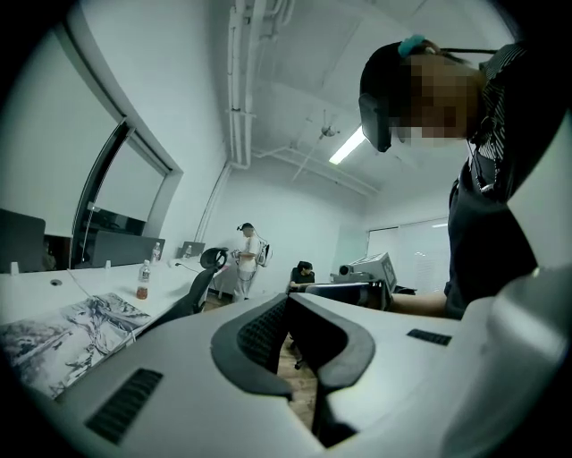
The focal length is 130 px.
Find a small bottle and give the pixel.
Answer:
[143,282]

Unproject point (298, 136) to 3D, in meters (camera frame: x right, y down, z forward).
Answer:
(0.238, -1.889, 2.425)

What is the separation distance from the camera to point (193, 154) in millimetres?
1282

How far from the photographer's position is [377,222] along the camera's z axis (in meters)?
3.045

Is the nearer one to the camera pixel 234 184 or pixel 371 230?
pixel 234 184

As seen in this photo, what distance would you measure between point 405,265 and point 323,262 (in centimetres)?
172.5

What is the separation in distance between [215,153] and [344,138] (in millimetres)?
2324

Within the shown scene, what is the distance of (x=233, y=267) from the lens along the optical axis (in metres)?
2.558

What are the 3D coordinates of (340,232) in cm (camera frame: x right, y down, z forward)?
(134.3, 7.3, 324.3)

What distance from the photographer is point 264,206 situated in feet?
9.262

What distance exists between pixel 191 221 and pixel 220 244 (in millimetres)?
818

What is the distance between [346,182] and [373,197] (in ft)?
3.025

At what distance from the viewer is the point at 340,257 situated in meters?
3.172

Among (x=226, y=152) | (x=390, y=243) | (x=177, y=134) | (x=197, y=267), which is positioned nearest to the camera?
(x=177, y=134)

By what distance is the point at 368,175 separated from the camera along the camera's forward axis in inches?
117.30

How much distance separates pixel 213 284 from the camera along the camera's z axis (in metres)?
2.409

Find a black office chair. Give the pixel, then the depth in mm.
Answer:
(204,272), 752 mm

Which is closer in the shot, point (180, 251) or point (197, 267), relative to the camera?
point (197, 267)

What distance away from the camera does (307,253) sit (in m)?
2.951
